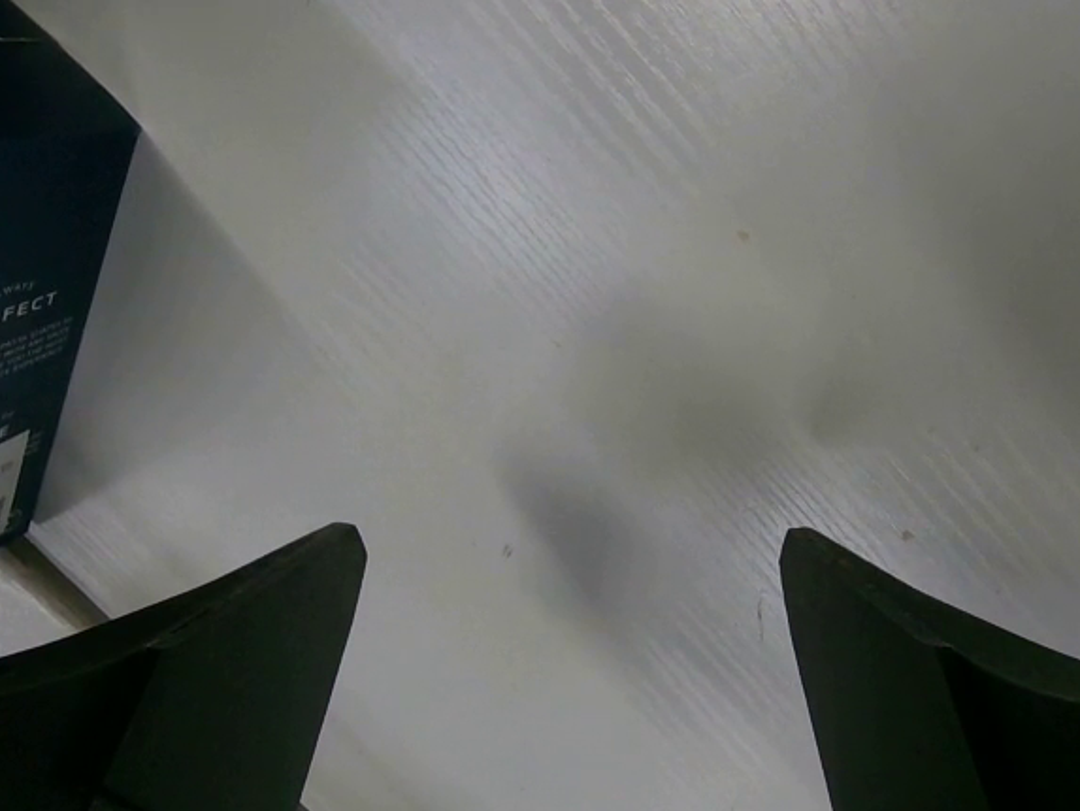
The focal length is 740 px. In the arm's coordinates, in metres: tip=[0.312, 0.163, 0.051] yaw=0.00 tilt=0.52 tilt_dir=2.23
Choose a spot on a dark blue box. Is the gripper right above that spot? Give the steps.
Dark blue box: at (55, 136)
Where the gripper would land: (627, 456)
Gap right in the image ≈ -0.134 m
Gap up in the image ≈ 0.072 m
Image right, in the arm's axes = (cos(yaw), sin(yaw)) = (cos(0.00), sin(0.00)) = (1.000, 0.000)
Image up, in the arm's axes = (-sin(yaw), cos(yaw)) = (0.000, 1.000)
Move = gap right * image right + gap up * image up = -0.134 * (1.000, 0.000) + 0.072 * (0.000, 1.000) = (-0.134, 0.072) m
Goal = tip + move = (0.312, 0.163) + (-0.134, 0.072) = (0.178, 0.235) m
Distance to move = sqrt((-0.134)^2 + 0.072^2) = 0.152 m
Lined up (within 0.02 m)? 0.152 >= 0.02, so no
